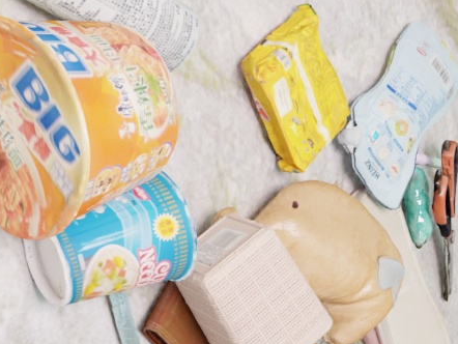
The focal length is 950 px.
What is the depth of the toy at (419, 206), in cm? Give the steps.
Edge pixels: (415, 167), (420, 248)
Actual size ≈ 9.1 cm
Size in the image = √((420 - 415)² + (248 - 167)²) = 81 px
Depth = focal length × actual size / size in the image = 950 × 9.1 / 81 = 106.7 cm
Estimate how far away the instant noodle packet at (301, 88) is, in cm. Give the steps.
Edge pixels: (306, 4), (289, 172)
Actual size ≈ 15.9 cm
Size in the image = √((306 - 289)² + (172 - 4)²) = 169 px
Depth = focal length × actual size / size in the image = 950 × 15.9 / 169 = 89.4 cm
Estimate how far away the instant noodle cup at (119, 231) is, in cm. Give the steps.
Edge pixels: (39, 292), (190, 215)
Actual size ≈ 13.2 cm
Size in the image = √((190 - 39)² + (292 - 215)²) = 169 px
Depth = focal length × actual size / size in the image = 950 × 13.2 / 169 = 74.2 cm
